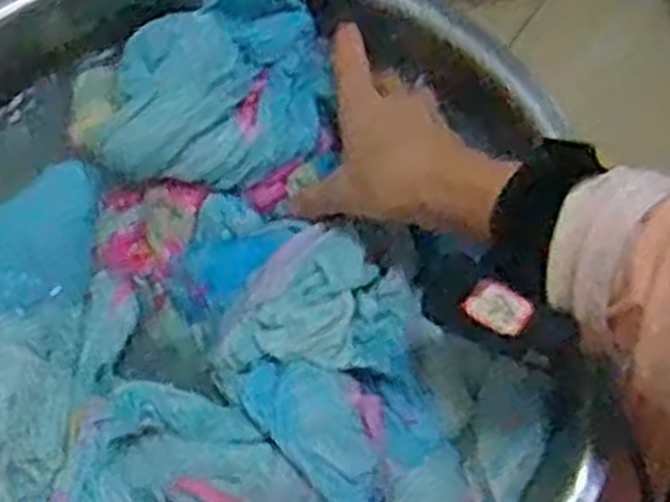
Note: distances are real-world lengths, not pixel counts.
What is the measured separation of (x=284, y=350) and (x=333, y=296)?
4.2cm

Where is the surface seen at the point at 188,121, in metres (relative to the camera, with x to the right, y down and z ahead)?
(-0.090, -0.078, 0.586)

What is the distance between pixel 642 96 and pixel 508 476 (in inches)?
37.57

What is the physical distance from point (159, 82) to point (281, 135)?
3.22 inches

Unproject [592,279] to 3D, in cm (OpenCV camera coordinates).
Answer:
(11.0, 1.3, 42.8)

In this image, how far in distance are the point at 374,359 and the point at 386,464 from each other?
0.058 metres

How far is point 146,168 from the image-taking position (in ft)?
1.949

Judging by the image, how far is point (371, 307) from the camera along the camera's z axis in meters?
0.540

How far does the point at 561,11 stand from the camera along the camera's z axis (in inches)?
52.96

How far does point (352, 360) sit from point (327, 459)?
56mm

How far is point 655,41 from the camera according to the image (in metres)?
1.312

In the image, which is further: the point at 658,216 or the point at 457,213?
the point at 457,213

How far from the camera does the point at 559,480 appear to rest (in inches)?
20.38

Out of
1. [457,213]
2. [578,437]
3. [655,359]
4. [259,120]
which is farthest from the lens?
[259,120]

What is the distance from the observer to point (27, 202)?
2.015ft

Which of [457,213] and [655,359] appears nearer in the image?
[655,359]

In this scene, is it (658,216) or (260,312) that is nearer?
(658,216)

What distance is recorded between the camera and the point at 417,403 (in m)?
0.538

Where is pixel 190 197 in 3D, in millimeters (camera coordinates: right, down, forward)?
(-91, -33, 599)

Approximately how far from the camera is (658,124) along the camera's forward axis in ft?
4.504

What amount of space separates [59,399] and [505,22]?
1050 mm

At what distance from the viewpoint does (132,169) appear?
598 millimetres

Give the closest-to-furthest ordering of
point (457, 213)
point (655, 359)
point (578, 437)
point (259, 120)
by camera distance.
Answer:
point (655, 359) < point (457, 213) < point (578, 437) < point (259, 120)
